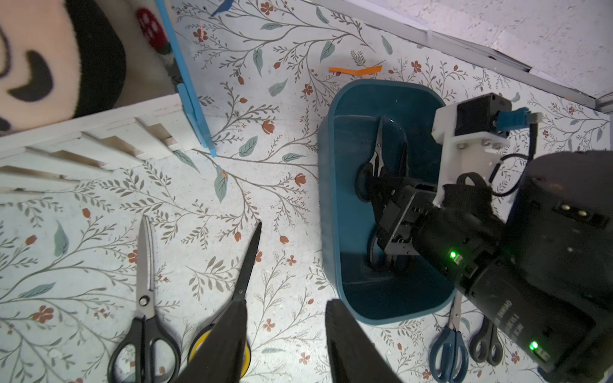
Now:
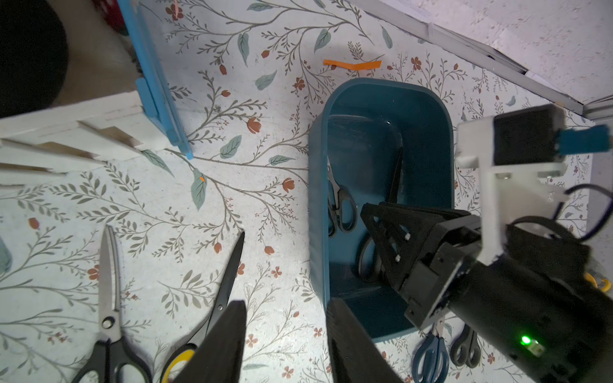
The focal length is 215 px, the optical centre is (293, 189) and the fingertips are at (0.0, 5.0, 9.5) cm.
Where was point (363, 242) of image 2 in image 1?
[372, 233]
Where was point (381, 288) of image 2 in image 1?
[393, 278]
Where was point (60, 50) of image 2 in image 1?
[121, 65]
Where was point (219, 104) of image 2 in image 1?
[238, 110]
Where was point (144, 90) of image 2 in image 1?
[183, 92]
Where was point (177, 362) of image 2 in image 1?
[201, 342]
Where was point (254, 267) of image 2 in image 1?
[271, 255]
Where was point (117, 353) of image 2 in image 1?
[152, 329]
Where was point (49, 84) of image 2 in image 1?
[112, 91]
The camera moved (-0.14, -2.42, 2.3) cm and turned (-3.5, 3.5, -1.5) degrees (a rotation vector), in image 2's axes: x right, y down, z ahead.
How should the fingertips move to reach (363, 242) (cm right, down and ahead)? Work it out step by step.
Same point in image 1: (372, 233)
Lens distortion: small
Corrected for the turn = (372, 233) rotated by (3.5, -3.5, 1.5) degrees = (356, 221)
Parallax in y = 221 - 242 = -21 px
Pixels from centre = 221 - 189 = 32 px
Depth = (focal length · move down - pixels from centre · move ahead) / parallax = (215 · (-2.42) - 32 · 2.3) / (-21) = (-520.3 - 73.6) / (-21) = -593.9 / (-21) = 28.3 cm
Right of the camera ≈ 9.2 cm
Down from the camera ≈ 6.6 cm
From the fingertips = (right, down, depth) - fingertips = (9.2, 6.6, 28.3) - (0.0, 5.0, 9.5) = (9.2, 1.6, 18.8) cm
Would the fingertips close on that exact spot? no
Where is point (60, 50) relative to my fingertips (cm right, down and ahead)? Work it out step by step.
Same point in image 1: (121, 65)
Lens distortion: small
Corrected for the turn = (121, 65) rotated by (3.5, -3.5, 1.5) degrees = (94, 34)
Parallax in x = 94 - 60 = 34 px
Pixels from centre = 94 - 293 = -199 px
Depth = (focal length · move right - pixels from centre · move ahead) / parallax = (215 · (-0.14) - (-199) · 2.3) / 34 = (-30.1 - (-457.7)) / 34 = 427.6 / 34 = 12.6 cm
Right of the camera ≈ -13.7 cm
Down from the camera ≈ -7.8 cm
From the fingertips = (right, down, depth) - fingertips = (-13.7, -7.8, 12.6) - (0.0, 5.0, 9.5) = (-13.7, -12.8, 3.1) cm
Would the fingertips close on that exact spot? no
